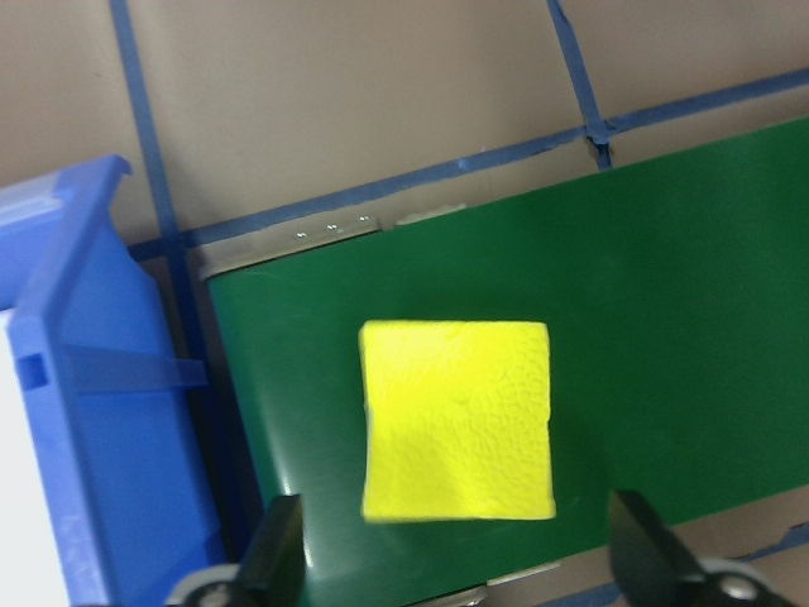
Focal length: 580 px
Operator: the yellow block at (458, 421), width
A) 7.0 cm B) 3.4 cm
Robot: A
